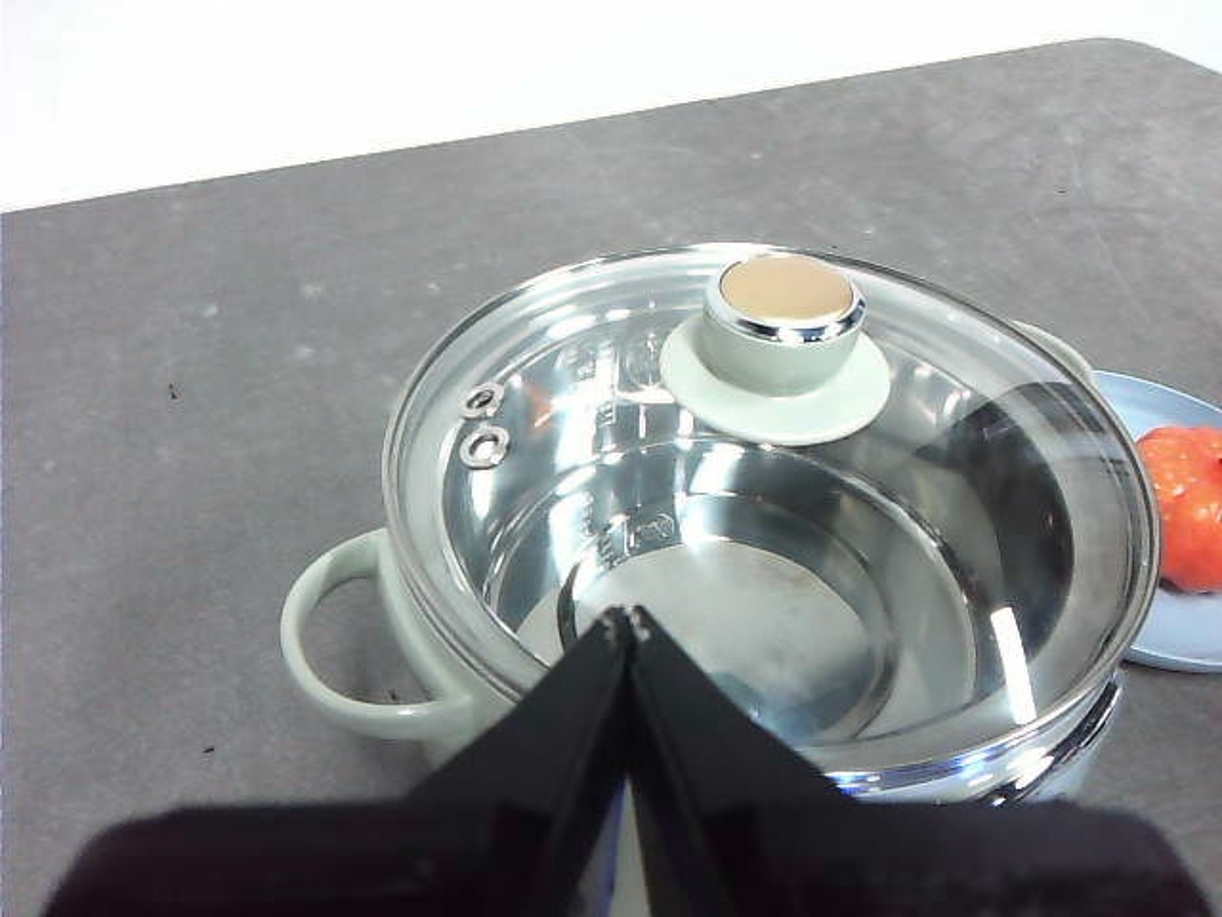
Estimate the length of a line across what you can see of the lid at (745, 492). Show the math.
Real size: about 22.9 cm
Edges: (397, 412), (1154, 587)
Size in the image = sqrt((1154 - 397)^2 + (587 - 412)^2) = 777 px
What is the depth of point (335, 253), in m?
0.62
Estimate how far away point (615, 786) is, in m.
0.11
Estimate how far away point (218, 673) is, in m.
0.37
